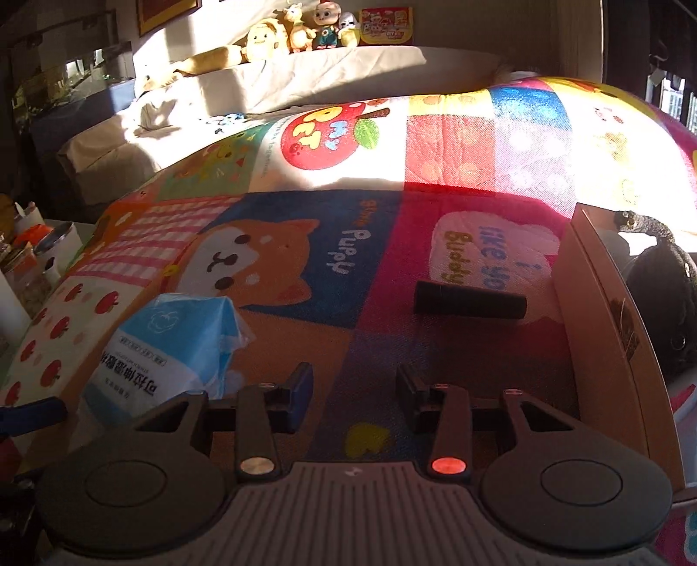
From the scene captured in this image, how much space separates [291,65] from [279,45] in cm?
20.3

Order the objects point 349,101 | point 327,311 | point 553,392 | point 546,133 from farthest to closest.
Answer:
1. point 349,101
2. point 546,133
3. point 327,311
4. point 553,392

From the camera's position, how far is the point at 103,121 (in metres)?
1.396

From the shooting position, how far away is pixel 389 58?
107.0cm

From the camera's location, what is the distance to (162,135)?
4.179 feet

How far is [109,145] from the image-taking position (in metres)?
1.429

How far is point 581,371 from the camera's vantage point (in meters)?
0.146

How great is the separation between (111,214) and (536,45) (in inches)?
61.86

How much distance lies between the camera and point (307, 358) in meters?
0.188

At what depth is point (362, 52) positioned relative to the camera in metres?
1.093

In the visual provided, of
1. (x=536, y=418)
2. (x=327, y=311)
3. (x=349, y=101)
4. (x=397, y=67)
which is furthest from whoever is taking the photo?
(x=349, y=101)

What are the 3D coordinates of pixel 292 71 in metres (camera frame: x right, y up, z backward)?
(-0.286, 1.032, -1.231)

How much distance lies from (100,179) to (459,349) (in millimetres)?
1858

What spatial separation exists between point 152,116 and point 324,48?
1230 millimetres

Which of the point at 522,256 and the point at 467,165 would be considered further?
the point at 467,165

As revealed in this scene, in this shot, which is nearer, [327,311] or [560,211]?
[327,311]

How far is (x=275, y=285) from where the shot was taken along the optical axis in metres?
0.241

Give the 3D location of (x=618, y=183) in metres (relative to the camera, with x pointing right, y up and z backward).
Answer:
(0.296, 0.123, -0.257)

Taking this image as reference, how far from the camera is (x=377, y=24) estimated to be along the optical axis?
3.649 feet

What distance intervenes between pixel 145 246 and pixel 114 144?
191.6cm

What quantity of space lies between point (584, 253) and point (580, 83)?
412mm

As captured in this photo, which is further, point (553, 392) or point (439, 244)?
point (439, 244)

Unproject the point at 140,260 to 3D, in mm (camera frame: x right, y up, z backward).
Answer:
(-226, 35, -289)
